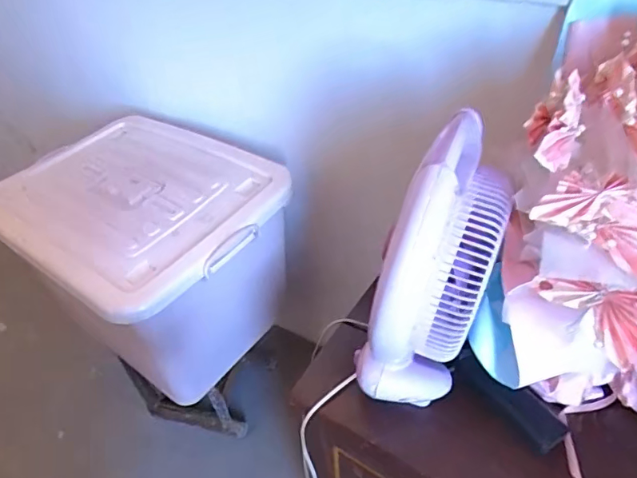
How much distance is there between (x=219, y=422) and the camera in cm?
132.6

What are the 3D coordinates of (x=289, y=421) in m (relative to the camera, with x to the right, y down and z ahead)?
(-0.085, 0.528, 1.417)

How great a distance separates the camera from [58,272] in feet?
2.70

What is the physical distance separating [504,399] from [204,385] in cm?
62.5

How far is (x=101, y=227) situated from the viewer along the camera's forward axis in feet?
3.03

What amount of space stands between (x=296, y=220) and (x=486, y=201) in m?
0.54

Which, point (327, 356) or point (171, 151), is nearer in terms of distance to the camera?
point (327, 356)

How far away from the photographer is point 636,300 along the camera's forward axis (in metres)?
0.45

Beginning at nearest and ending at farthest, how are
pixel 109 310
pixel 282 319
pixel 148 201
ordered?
pixel 109 310 < pixel 148 201 < pixel 282 319

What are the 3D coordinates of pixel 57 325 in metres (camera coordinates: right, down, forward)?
(-0.990, 0.329, 1.829)

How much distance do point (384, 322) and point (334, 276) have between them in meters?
0.66

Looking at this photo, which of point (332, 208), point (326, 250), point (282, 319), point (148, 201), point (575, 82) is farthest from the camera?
point (282, 319)

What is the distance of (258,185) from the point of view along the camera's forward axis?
991mm

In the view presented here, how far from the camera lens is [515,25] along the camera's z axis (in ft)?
2.43

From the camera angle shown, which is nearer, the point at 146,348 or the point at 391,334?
the point at 391,334

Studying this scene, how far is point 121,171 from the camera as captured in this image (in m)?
1.01

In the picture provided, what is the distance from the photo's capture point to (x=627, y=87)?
0.48 m

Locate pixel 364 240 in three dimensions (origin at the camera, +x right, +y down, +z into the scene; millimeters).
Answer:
(106, 5, 1156)

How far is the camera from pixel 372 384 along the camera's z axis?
25.76 inches

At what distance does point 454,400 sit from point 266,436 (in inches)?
33.44

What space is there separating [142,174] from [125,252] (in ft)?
0.67

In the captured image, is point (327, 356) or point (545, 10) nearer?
point (545, 10)

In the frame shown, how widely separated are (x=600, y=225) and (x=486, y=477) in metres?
0.36
